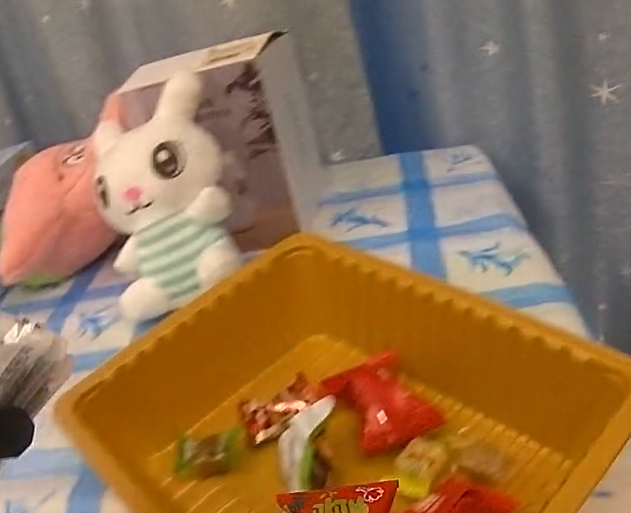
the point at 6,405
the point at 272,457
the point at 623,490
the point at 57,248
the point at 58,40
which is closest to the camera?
the point at 6,405

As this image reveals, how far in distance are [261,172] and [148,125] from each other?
11.0 centimetres

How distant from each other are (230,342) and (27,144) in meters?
0.524

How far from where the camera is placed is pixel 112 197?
50.4 cm

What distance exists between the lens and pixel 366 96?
0.725 meters

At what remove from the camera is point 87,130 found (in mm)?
850

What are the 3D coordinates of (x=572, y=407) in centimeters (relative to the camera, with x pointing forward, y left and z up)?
(30.3, -13.5, -7.5)

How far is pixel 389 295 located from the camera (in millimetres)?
387

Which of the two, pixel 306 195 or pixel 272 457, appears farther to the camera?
pixel 306 195

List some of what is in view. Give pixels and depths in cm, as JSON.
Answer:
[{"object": "orange tray", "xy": [584, 356], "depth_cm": 29.1}]

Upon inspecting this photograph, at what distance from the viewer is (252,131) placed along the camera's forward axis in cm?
53.7

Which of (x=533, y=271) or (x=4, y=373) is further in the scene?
(x=533, y=271)

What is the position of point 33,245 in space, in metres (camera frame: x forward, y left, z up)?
(0.579, 0.278, 0.021)

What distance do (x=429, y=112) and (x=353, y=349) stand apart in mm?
411

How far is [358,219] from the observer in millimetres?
608

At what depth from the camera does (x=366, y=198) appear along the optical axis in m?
0.647

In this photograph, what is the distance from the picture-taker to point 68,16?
76.7 centimetres

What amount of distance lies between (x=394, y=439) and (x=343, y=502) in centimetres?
20.9
